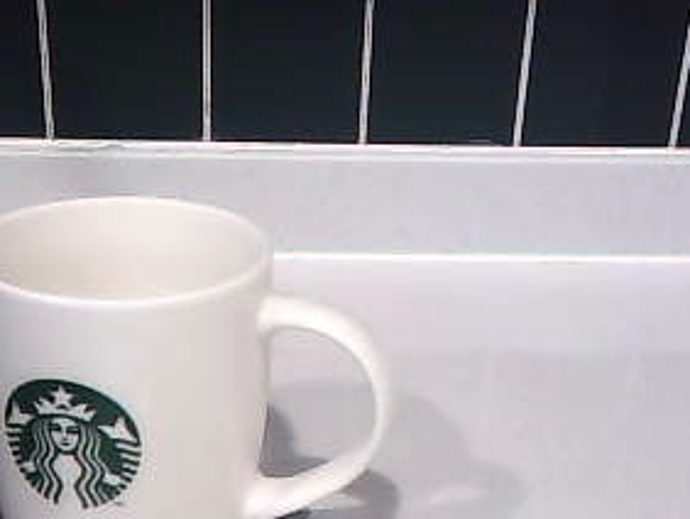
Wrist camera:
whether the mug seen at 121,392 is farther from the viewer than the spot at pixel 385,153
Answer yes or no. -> no
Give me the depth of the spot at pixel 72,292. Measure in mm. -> 347 mm.
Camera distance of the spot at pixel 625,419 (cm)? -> Around 42.1 cm.
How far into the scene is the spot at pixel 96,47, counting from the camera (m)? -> Approximately 0.528 m.
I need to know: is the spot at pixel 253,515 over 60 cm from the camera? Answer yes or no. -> no
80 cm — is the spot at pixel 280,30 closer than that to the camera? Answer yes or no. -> yes
